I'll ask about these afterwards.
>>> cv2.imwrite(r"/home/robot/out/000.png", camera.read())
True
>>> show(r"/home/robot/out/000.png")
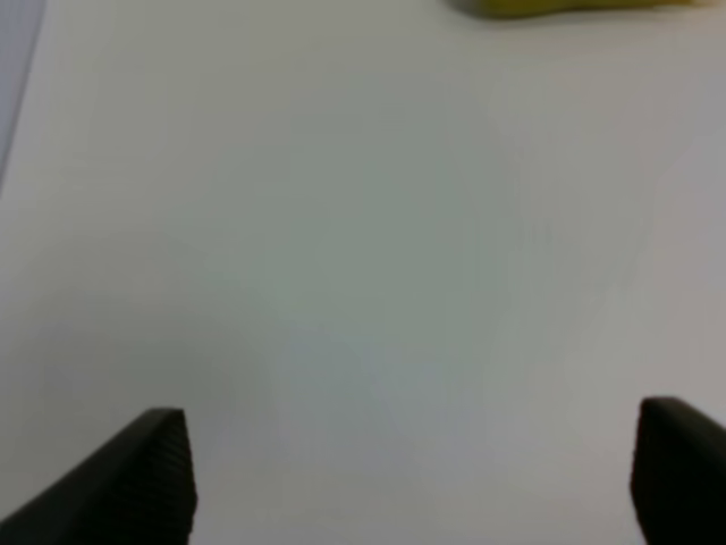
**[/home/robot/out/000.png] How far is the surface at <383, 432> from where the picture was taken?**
~35.8 cm.

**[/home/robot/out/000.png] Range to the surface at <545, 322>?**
~37.1 cm.

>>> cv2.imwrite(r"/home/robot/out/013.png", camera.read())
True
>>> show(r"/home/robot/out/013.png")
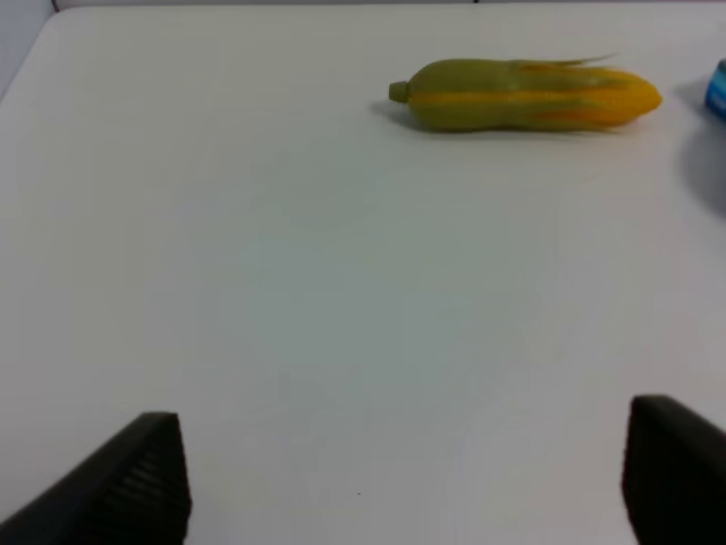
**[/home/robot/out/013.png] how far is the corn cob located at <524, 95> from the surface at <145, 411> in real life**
~31.3 cm.

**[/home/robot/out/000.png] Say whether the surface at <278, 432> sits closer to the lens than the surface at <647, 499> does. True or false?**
False.

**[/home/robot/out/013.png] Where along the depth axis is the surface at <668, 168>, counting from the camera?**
~48.1 cm.

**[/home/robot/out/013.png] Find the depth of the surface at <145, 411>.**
~35.9 cm.

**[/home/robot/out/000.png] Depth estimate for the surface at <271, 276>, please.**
~40.1 cm.

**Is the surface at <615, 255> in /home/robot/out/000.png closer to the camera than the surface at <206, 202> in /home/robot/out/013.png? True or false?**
True.

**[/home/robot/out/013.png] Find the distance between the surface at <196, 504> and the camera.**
~32.8 cm.

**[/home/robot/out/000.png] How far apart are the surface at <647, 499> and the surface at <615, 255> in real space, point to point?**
~28.6 cm.

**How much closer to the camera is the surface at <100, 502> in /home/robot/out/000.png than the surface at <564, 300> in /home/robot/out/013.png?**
31.3 cm.

